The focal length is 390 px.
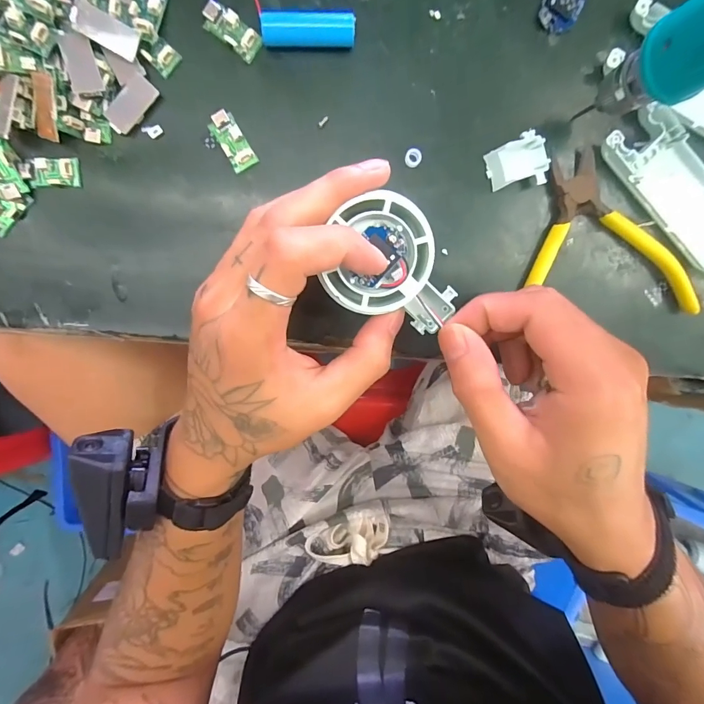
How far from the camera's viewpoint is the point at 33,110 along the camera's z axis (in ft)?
0.680

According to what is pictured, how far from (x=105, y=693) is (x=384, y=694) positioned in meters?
0.190

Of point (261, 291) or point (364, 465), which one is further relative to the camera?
point (364, 465)

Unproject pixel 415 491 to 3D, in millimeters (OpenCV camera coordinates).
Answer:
(69, 151, 431)

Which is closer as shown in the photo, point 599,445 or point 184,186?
point 599,445

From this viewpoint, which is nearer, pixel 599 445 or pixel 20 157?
pixel 599 445

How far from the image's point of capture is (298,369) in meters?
0.188

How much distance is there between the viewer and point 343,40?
208 millimetres

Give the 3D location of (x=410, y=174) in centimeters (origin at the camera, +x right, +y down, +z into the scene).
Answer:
(3.4, -10.4, 22.9)

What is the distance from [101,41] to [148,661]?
0.380 m

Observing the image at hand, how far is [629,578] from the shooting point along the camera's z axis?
0.655 feet

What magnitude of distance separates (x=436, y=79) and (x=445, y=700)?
403mm

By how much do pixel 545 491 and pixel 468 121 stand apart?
0.666 ft

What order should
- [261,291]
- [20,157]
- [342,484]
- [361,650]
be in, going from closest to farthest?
[261,291] < [20,157] < [361,650] < [342,484]

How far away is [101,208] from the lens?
22.5 cm

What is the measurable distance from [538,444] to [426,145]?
0.173m

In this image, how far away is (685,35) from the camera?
0.147m

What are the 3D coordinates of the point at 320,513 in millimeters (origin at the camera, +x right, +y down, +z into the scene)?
(-33, 169, 416)

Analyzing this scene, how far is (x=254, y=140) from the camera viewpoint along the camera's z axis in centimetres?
22.3

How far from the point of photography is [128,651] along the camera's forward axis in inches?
10.71

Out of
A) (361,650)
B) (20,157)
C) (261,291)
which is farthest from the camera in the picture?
(361,650)

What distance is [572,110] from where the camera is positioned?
0.748ft

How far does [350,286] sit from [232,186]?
10.1 cm
